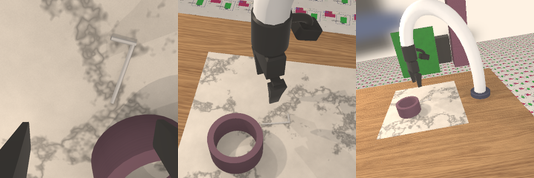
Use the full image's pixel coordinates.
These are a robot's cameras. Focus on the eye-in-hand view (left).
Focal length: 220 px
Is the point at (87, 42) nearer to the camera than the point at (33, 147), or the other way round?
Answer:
point at (87, 42)
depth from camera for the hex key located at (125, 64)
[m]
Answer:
0.186
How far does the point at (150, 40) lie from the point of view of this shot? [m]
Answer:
0.185
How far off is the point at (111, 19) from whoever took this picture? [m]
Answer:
0.175
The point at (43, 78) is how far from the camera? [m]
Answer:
0.186
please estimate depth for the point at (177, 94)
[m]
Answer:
0.206
